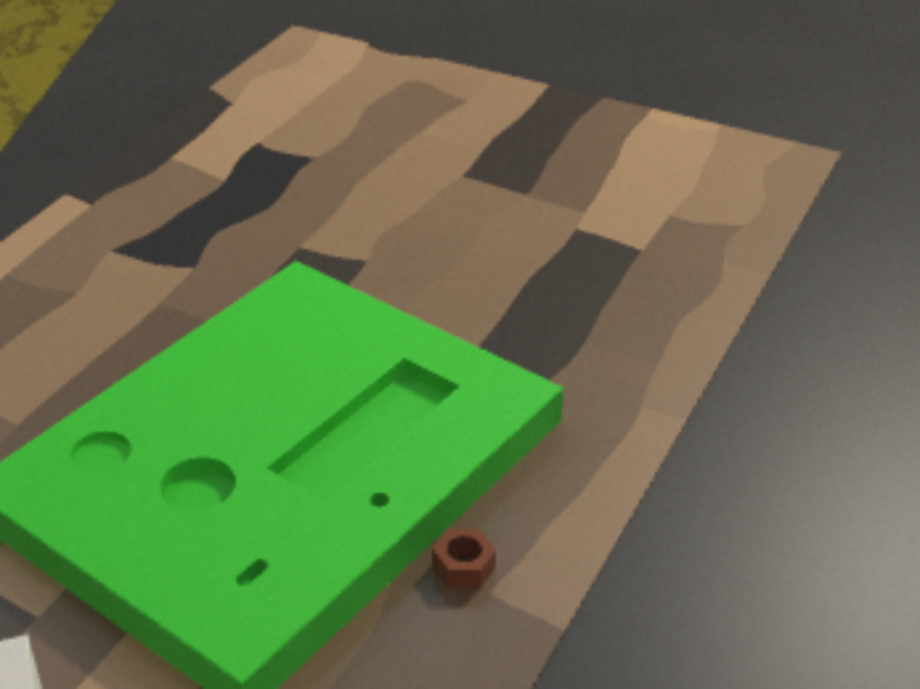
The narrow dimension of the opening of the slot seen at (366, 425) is 24 mm.
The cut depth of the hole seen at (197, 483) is 6 mm.
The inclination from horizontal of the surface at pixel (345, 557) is 0 degrees.
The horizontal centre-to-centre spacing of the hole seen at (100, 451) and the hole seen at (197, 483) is 35 mm.
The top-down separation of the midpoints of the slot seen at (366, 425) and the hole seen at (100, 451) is 84 mm.
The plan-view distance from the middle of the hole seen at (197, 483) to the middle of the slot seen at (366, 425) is 57 mm.
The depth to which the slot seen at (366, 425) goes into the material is 7 mm.
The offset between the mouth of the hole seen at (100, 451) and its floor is 3 mm.
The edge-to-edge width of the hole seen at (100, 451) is 19 mm.
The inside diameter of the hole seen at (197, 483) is 23 mm.
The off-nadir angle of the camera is 51 degrees.
